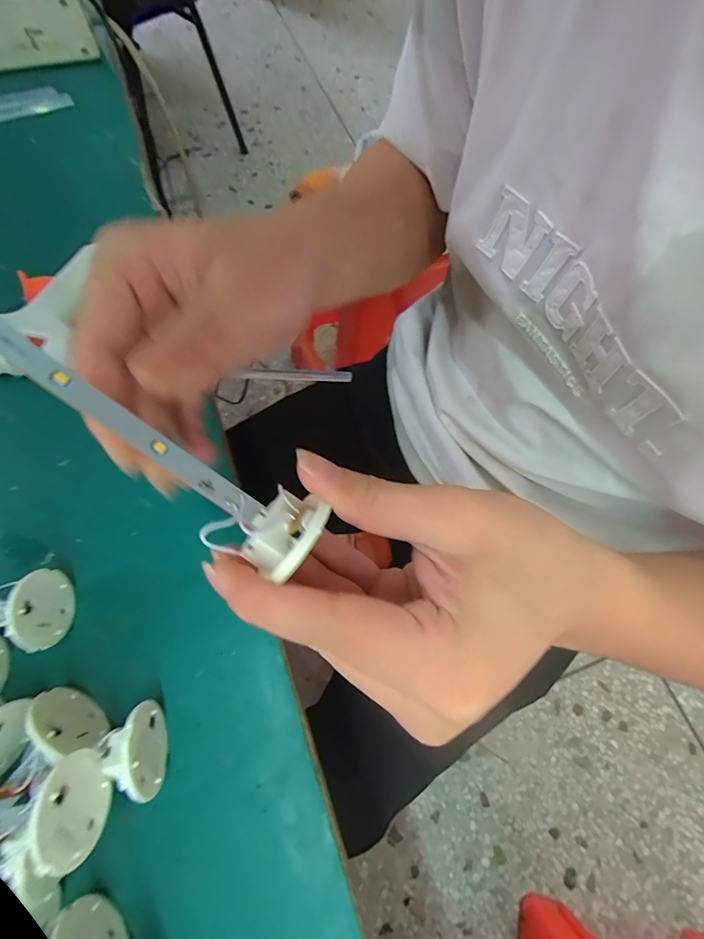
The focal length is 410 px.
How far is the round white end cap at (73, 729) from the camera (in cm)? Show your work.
Edges: (27, 736), (99, 706)
Real span ~ 3.6 cm
Span in pixels = sqrt((99 - 27)**2 + (736 - 706)**2) = 78 px
Distance = focal length * real span / span in pixels = 410 * 3.6 / 78 = 18.9 cm
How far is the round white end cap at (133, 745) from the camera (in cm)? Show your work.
Edges: (144, 701), (144, 804)
Real span ~ 4.8 cm
Span in pixels = 804 - 701 = 103 px
Distance = focal length * real span / span in pixels = 410 * 4.8 / 103 = 19.1 cm
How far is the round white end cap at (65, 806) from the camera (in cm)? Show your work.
Edges: (92, 749), (44, 875)
Real span ~ 5.4 cm
Span in pixels = sqrt((92 - 44)**2 + (875 - 749)**2) = 135 px
Distance = focal length * real span / span in pixels = 410 * 5.4 / 135 = 16.4 cm
